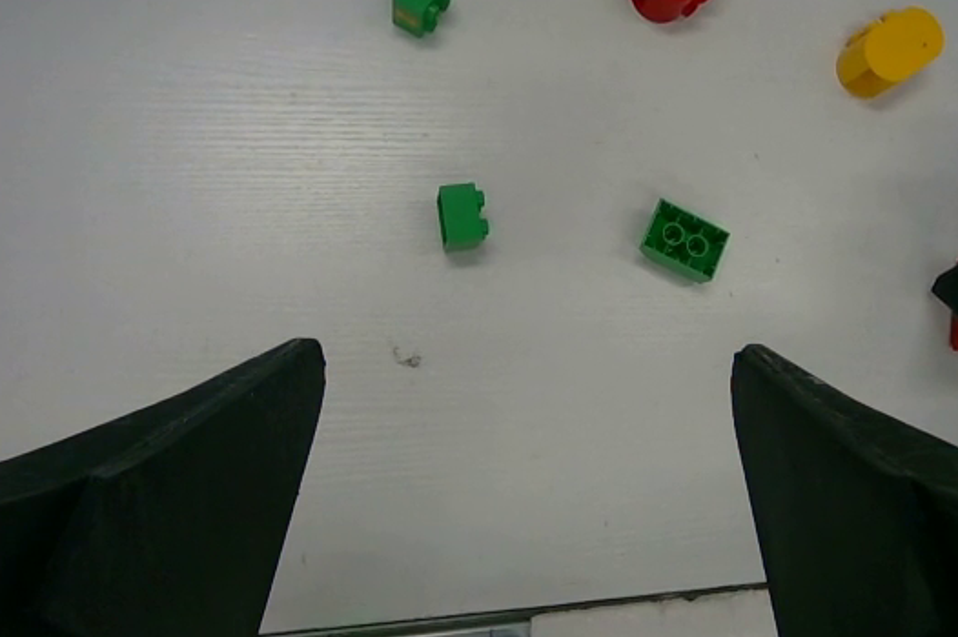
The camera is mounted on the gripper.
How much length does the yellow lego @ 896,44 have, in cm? 6.9 cm
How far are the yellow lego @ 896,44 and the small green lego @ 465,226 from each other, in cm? 29.9 cm
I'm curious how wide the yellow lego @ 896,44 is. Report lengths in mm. 40 mm
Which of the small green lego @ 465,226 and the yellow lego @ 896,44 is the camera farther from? the yellow lego
